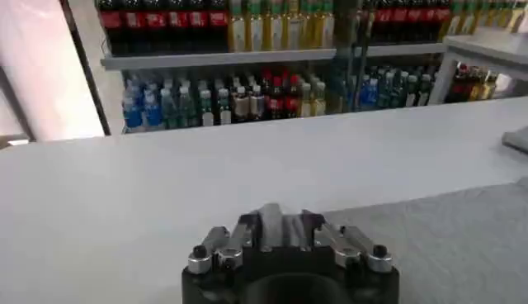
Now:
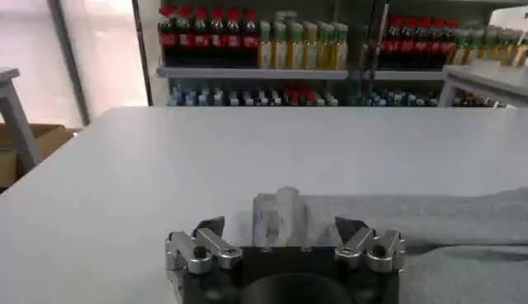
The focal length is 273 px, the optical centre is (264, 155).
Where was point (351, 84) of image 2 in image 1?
[339, 64]
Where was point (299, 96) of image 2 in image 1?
[281, 81]
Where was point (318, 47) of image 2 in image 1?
[300, 21]
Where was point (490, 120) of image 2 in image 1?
out of view
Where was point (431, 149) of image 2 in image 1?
out of view
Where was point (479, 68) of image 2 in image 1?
[483, 38]
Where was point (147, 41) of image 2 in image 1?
[82, 21]
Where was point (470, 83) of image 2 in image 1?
[476, 56]
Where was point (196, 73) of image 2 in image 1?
[154, 62]
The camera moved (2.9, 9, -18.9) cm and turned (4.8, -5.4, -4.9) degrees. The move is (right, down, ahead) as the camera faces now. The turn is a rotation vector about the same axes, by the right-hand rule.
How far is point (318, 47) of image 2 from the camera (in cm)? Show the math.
In image 1: (300, 21)
Lens distortion: small
Without the rotation = (300, 21) rotated by (-4.8, 5.4, 4.9) degrees = (335, 51)
Shift in x = 335 - 318 = 17 px
Pixels from centre = 335 - 264 = 71 px
Depth = (focal length * move right - pixels from centre * move ahead) / shift = (273 * 2.9 - 71 * (-18.9)) / 17 = (791.7 - (-1341.9)) / 17 = 2133.6 / 17 = 125.5 cm
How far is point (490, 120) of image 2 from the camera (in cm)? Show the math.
In image 1: out of view, so can't triangulate
Depth by eye ~ 56.0 cm
